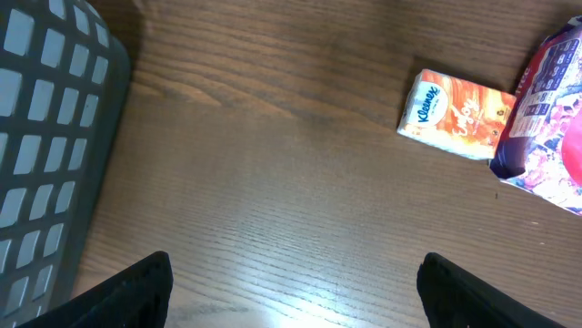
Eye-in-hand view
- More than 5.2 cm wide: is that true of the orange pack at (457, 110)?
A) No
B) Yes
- B)
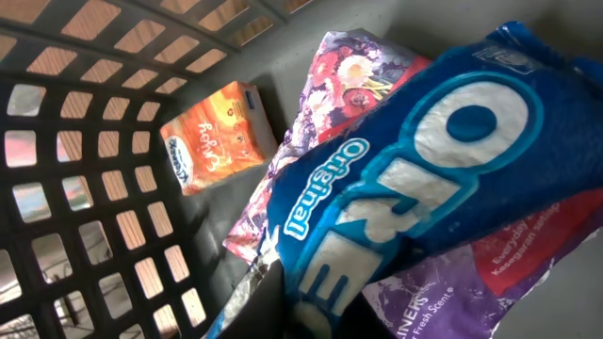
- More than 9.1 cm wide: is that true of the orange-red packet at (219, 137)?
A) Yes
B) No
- B)
